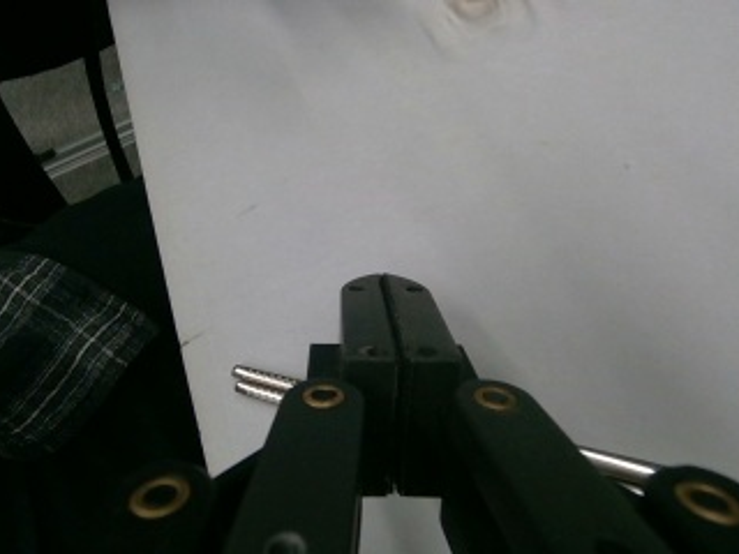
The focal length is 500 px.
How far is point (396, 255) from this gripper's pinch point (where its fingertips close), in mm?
29

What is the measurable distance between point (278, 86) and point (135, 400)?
14.9cm

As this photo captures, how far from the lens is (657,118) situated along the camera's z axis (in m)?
0.144

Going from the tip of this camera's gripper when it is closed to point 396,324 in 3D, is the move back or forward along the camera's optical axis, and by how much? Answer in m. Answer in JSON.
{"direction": "back", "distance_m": 0.029}

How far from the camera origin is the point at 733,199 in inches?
5.08

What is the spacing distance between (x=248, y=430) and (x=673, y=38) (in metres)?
0.166

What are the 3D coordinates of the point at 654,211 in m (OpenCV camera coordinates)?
(0.071, -0.016, 0.131)

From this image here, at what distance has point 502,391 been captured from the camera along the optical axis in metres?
0.071

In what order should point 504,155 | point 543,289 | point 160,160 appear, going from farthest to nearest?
1. point 160,160
2. point 504,155
3. point 543,289

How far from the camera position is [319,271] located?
5.50 inches

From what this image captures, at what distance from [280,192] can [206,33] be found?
0.097m

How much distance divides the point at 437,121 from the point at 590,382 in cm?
8.8

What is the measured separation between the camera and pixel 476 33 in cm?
17.3

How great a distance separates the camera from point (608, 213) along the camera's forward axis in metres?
0.133

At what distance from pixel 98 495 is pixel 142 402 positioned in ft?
0.131

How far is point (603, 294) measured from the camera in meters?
0.123

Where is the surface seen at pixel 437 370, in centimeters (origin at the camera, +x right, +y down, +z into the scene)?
(1.0, 1.3, 7.2)

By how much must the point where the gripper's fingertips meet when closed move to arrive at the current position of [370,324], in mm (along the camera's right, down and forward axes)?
(0, 1, -30)

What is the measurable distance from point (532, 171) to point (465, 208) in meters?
0.021

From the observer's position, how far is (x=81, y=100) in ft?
3.918

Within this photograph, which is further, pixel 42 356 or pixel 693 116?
pixel 42 356

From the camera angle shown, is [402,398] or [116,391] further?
[116,391]

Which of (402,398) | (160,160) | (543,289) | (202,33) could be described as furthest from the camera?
(202,33)

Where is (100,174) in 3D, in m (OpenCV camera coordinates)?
(-0.593, -0.227, 1.061)

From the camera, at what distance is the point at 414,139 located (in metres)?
0.156

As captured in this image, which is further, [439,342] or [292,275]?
[292,275]

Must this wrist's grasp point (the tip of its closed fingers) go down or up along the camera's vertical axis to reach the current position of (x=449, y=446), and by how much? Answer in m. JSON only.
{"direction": "down", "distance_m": 0.017}
